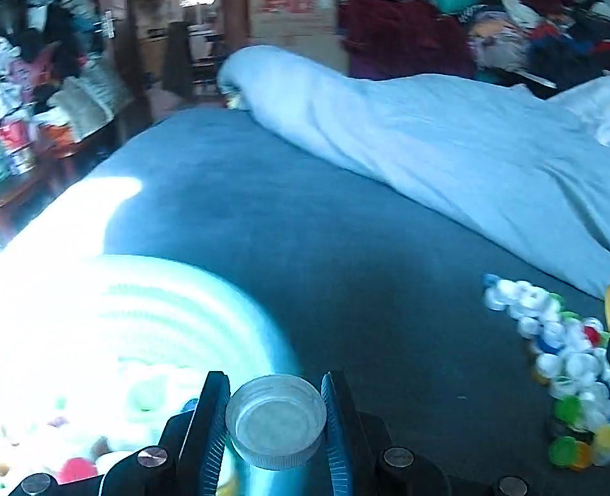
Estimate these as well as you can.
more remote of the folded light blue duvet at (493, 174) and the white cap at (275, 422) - The folded light blue duvet.
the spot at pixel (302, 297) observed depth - 45.1 centimetres.
